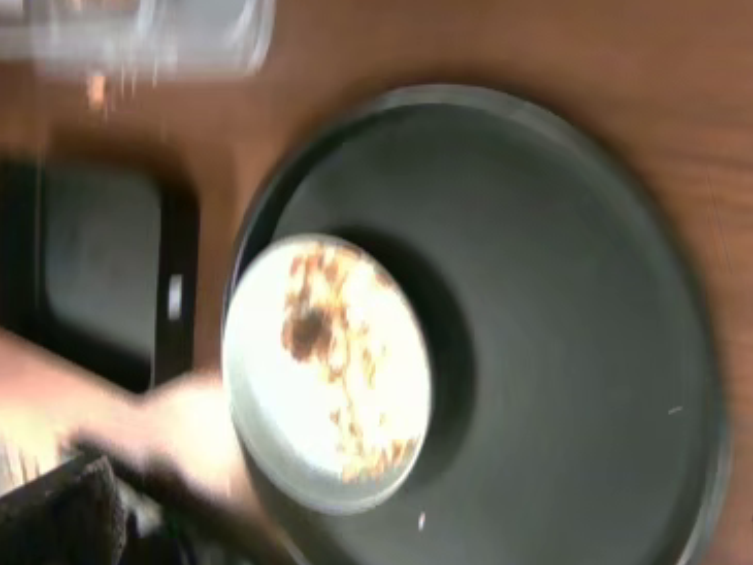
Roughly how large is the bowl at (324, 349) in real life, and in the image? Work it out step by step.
True span ≈ 19.4 cm
Edges: (328, 236), (328, 512)
Apparent span = 512 − 236 = 276 px
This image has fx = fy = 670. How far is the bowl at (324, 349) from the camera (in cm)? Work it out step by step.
Distance = focal length × true span ÷ apparent span = 670 × 19.4 ÷ 276 = 47.1 cm
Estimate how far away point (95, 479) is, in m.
0.090
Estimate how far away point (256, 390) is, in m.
0.516
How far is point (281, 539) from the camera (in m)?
0.507
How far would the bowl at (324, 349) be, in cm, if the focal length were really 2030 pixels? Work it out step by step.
Distance = focal length × true span ÷ apparent span = 2030 × 19.4 ÷ 276 = 142.7 cm
